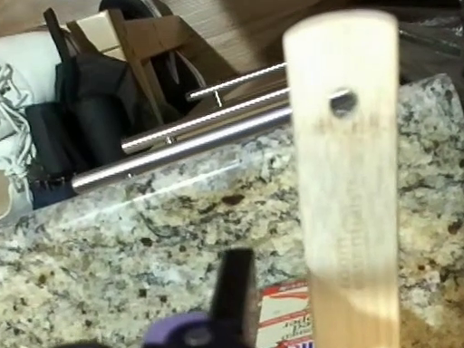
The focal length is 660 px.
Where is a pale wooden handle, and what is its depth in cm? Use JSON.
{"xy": [341, 46], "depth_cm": 15.1}
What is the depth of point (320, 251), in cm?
16.7
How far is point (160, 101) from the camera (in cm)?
85.8
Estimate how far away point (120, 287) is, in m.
0.34
